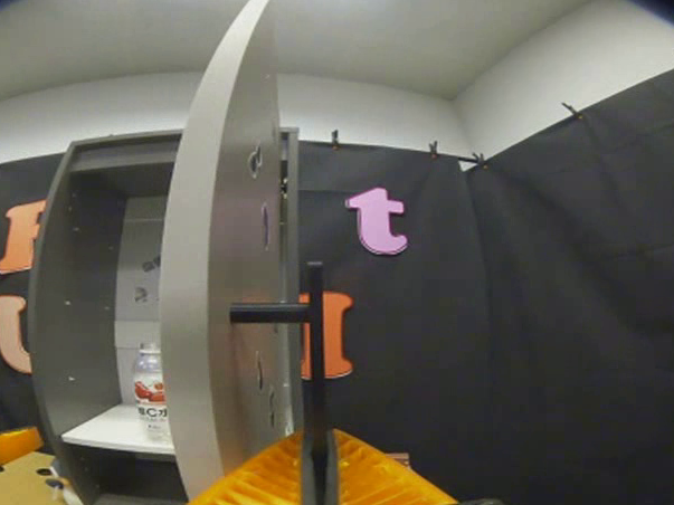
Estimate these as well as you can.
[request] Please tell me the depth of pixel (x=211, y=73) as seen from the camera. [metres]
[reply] Maybe 0.119 m.
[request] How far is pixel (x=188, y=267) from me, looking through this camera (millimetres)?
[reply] Maybe 93 mm.
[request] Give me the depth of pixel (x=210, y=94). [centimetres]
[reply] The camera is 11.4 cm from pixel (x=210, y=94).
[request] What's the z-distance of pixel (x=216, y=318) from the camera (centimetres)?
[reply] Roughly 9.9 cm.
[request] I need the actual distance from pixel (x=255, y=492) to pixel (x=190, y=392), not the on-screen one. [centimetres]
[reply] My estimate is 3.7 cm.
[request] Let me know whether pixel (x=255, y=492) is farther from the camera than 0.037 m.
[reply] yes
